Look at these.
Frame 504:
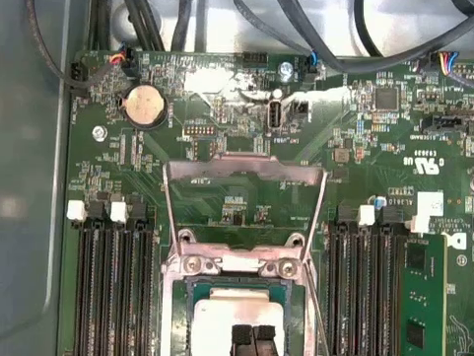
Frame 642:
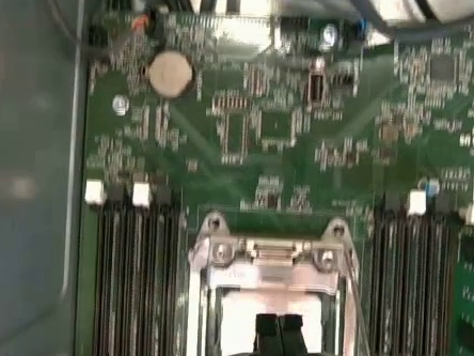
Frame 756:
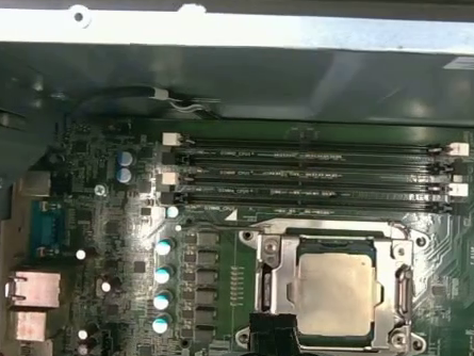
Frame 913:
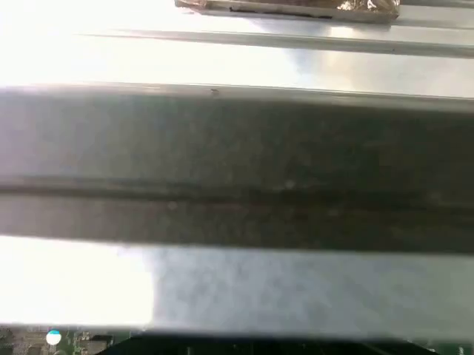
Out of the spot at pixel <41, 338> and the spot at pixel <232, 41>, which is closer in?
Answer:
spot at pixel <41, 338>
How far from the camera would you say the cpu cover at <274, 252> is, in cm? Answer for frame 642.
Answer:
19
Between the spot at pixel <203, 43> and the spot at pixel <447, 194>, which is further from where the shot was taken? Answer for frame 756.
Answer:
spot at pixel <447, 194>
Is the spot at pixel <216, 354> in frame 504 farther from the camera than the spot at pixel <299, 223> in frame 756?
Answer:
nope
